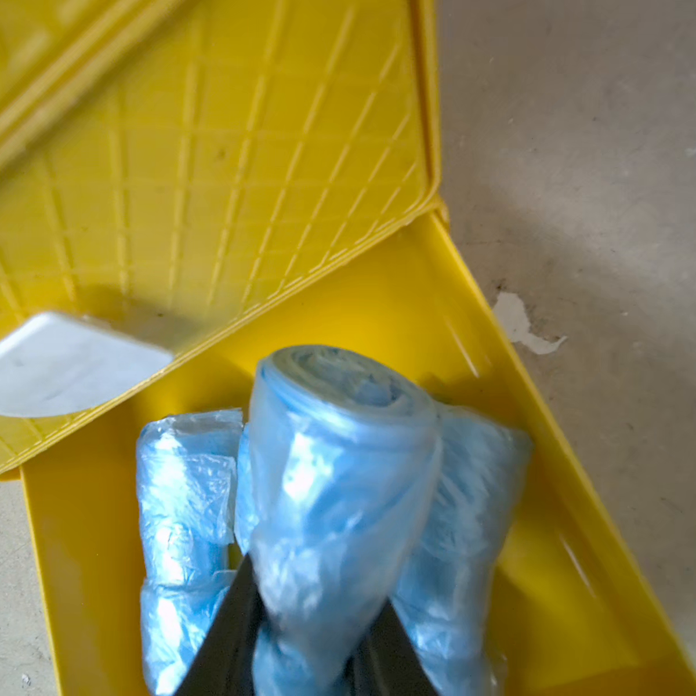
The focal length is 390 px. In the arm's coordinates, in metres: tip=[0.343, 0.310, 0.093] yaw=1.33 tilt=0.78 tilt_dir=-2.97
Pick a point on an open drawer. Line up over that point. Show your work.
Open drawer: pixel (561, 543)
Spot straight below the gripper: (372, 516)
Gap right in the picture ≈ 0.070 m
Gap up in the picture ≈ -0.003 m
Picture right, in the arm's axes = (cos(yaw), sin(yaw)) = (cos(1.33), sin(1.33)) = (0.238, 0.971)
Picture up, in the arm's axes = (-sin(yaw), cos(yaw)) = (-0.971, 0.238)
Move = gap right × picture right + gap up × picture up = 0.070 × (0.238, 0.971) + (-0.003) × (-0.971, 0.238) = (0.020, 0.067) m
New position = tip + move = (0.343, 0.310) + (0.020, 0.067) = (0.363, 0.377) m
Distance to move = √(0.020² + 0.067²) = 0.070 m
Lined up before moving (within 0.02 m)? 0.070 ≥ 0.02, so no
